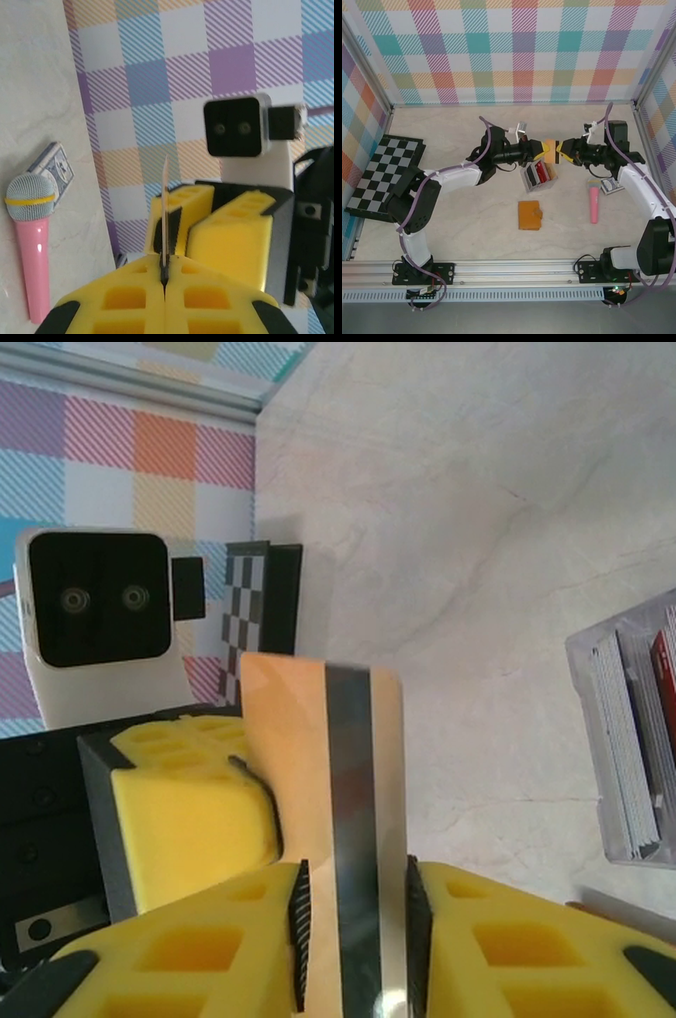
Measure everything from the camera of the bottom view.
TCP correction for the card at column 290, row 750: Left by 0.012 m, up by 0.015 m.
